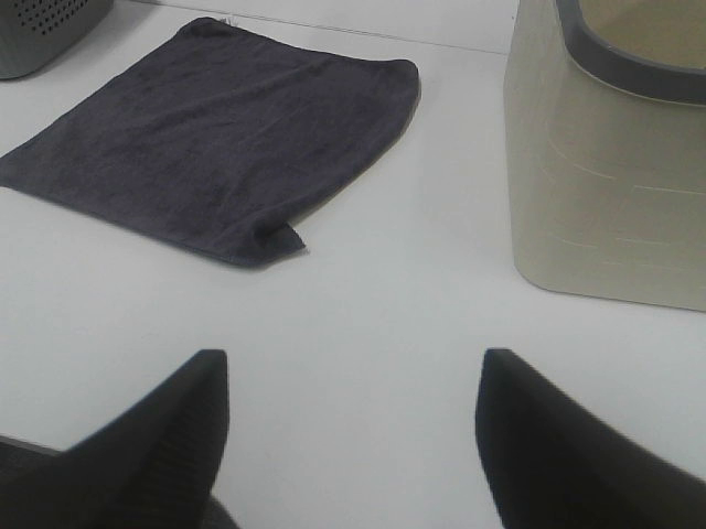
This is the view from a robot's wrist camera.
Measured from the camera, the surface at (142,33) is 67 cm away.
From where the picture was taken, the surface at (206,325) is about 41 cm away.
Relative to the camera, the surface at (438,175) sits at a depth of 52 cm.
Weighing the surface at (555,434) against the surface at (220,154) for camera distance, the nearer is the surface at (555,434).
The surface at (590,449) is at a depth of 8 cm.
